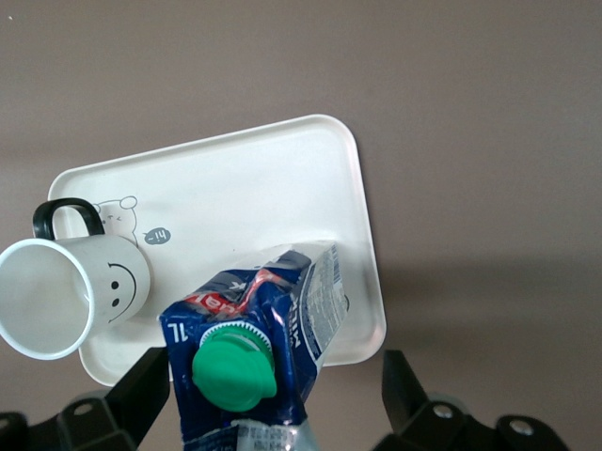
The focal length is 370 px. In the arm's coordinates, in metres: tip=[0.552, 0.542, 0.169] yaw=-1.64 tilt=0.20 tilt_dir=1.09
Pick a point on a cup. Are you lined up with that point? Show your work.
Cup: pixel (71, 296)
Where the gripper would land: (279, 359)
Error right in the picture ~ -0.244 m
Error up in the picture ~ -0.013 m (measured in the arm's xy plane; from this camera angle, the point appears above the landing spot)
Picture right, in the arm's axes = (cos(yaw), sin(yaw)) = (cos(-1.64), sin(-1.64)) = (-0.069, -0.998)
Picture up, in the arm's axes = (-sin(yaw), cos(yaw)) = (0.998, -0.069)
Move = error right * picture right + error up * picture up = -0.244 * (-0.069, -0.998) + (-0.013) * (0.998, -0.069) = (0.004, 0.244) m
Target = tip + move = (0.552, 0.542) + (0.004, 0.244) = (0.556, 0.786) m
Length of the move = sqrt(0.004**2 + 0.244**2) = 0.244 m
Lined up (within 0.02 m)? 0.244 >= 0.02, so no
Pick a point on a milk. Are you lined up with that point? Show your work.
Milk: pixel (282, 310)
Where the gripper would land: (279, 359)
Error right in the picture ~ 0.005 m
Error up in the picture ~ 0.026 m
Picture right, in the arm's axes = (cos(yaw), sin(yaw)) = (cos(-1.64), sin(-1.64)) = (-0.069, -0.998)
Picture up, in the arm's axes = (-sin(yaw), cos(yaw)) = (0.998, -0.069)
Move = error right * picture right + error up * picture up = 0.005 * (-0.069, -0.998) + 0.026 * (0.998, -0.069) = (0.026, -0.007) m
Target = tip + move = (0.552, 0.542) + (0.026, -0.007) = (0.578, 0.535) m
Length of the move = sqrt(0.026**2 + (-0.007)**2) = 0.027 m
Lined up (within 0.02 m)? 0.027 >= 0.02, so no
